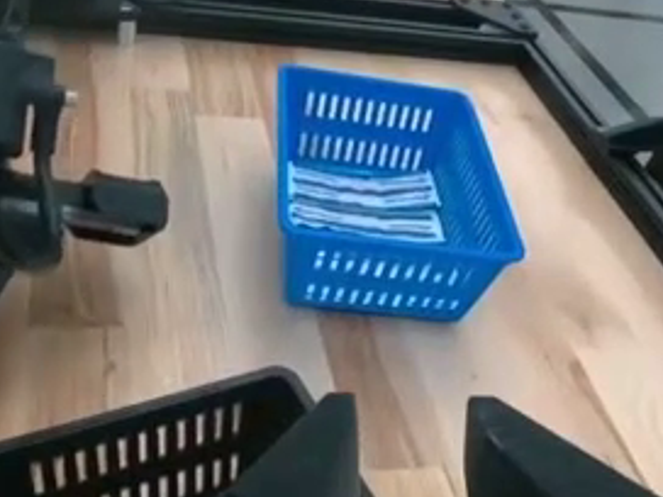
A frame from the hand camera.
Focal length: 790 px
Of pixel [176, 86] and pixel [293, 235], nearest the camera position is pixel [293, 235].
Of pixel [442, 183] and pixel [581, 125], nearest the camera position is pixel [442, 183].
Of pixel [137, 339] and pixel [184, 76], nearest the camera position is pixel [137, 339].
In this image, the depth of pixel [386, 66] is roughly 0.61 meters.
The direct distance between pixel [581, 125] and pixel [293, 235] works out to 0.31 meters.
